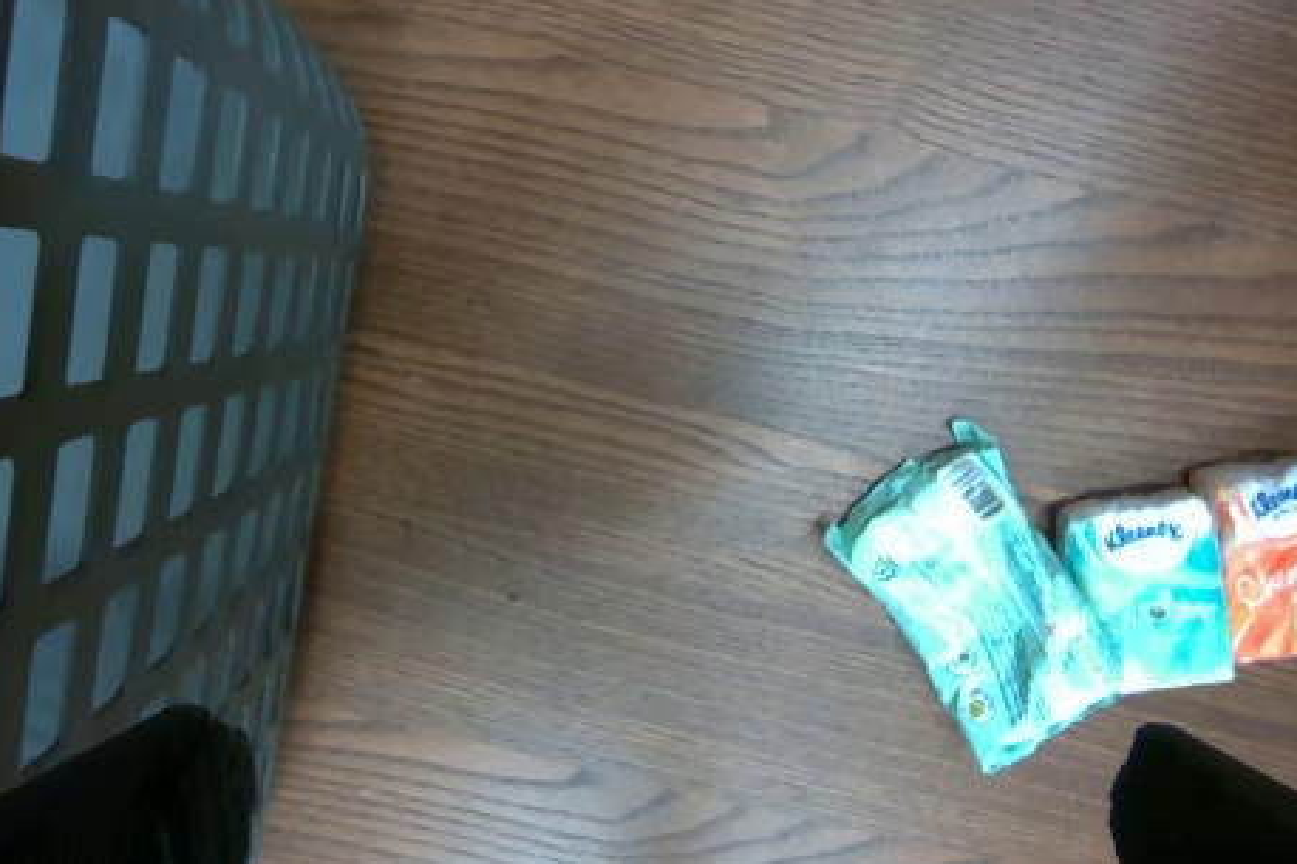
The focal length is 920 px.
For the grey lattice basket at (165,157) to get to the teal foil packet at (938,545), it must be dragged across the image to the right.
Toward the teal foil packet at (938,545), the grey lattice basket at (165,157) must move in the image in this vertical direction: down.
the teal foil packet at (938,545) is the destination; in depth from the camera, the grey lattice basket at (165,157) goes farther
